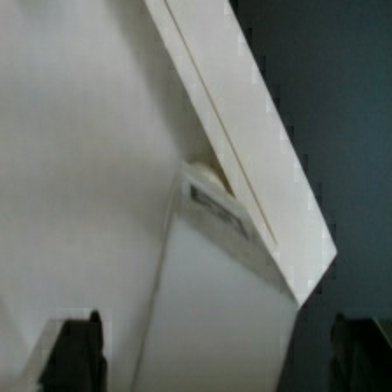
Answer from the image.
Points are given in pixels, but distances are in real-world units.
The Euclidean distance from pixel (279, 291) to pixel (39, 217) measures 13.7 cm.
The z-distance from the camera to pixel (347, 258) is 15.8 cm.
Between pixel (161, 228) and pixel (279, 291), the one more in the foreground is pixel (279, 291).
